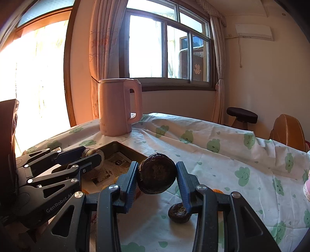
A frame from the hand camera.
The tin at pixel x=124, y=148 has a depth from the camera of 12 inches.
From the viewpoint of this photo, the dark round wrinkled fruit at pixel x=157, y=178 is 4 inches away.
